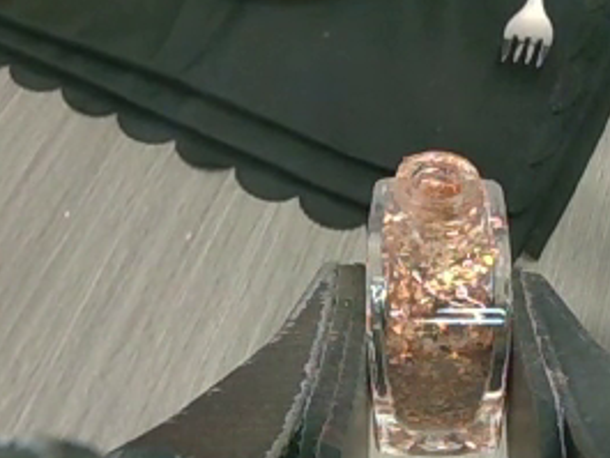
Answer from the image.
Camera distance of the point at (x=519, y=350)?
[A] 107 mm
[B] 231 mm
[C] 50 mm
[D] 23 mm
[A]
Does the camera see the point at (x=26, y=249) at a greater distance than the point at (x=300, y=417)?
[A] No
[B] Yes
[B]
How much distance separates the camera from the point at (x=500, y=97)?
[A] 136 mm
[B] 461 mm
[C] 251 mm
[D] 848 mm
[B]
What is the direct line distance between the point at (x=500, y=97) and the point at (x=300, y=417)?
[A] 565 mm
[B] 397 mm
[B]
